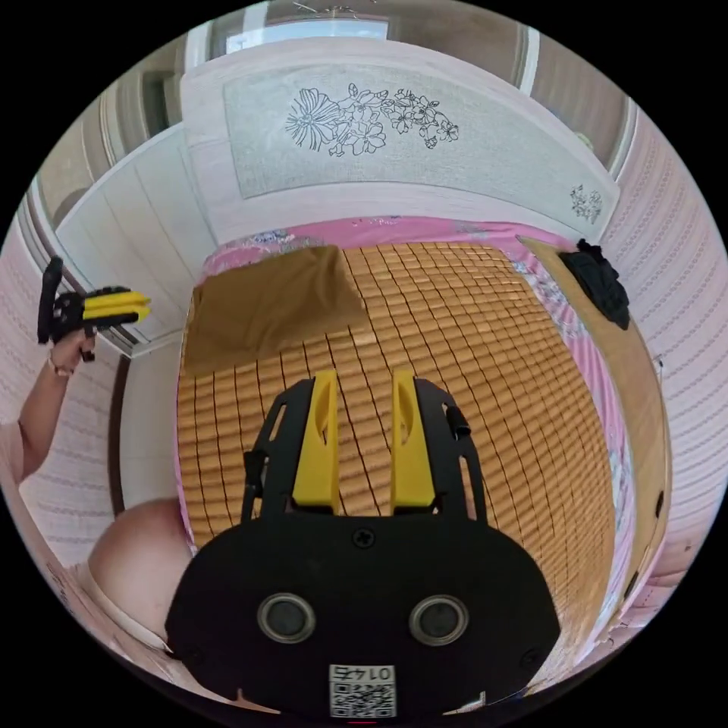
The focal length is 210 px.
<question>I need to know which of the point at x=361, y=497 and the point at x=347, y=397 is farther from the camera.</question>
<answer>The point at x=347, y=397</answer>
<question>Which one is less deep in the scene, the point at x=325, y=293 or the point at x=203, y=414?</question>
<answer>The point at x=203, y=414</answer>
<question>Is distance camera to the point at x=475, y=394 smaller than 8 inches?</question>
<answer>No</answer>
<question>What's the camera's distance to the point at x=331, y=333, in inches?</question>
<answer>17.1 inches</answer>
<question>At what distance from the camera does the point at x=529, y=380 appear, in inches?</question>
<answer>16.9 inches</answer>
